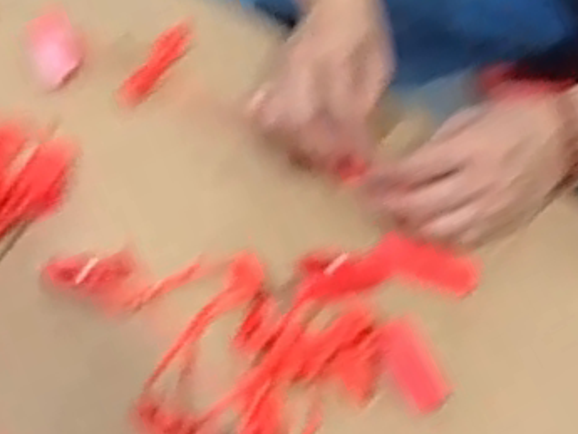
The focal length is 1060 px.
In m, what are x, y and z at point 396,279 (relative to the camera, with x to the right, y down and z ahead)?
(0.061, 0.035, 0.602)

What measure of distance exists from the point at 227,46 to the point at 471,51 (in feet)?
0.76

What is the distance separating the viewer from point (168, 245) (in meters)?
0.64

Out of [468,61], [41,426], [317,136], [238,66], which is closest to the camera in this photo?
[41,426]

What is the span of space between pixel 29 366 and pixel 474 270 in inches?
9.95

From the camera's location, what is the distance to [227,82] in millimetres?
706

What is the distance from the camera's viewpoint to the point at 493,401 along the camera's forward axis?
0.57m

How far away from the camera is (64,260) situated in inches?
24.07

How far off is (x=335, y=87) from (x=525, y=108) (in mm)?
111

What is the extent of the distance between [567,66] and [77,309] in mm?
465

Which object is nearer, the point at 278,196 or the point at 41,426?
the point at 41,426

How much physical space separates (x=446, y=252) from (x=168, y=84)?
22.4 cm

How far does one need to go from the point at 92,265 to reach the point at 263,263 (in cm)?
9.7

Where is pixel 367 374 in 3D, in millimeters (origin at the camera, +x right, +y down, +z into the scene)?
(43, 85, 573)

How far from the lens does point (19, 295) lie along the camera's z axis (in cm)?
60.8

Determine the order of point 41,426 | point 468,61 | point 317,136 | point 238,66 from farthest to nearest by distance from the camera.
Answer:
1. point 468,61
2. point 238,66
3. point 317,136
4. point 41,426

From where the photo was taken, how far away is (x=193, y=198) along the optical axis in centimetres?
66.0

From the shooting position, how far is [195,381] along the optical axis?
22.50 inches

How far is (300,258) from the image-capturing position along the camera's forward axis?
0.61 meters

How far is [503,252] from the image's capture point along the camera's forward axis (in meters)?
0.61

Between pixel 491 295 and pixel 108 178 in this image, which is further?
pixel 108 178

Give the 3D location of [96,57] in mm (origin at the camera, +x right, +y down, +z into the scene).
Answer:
(-129, -107, 721)
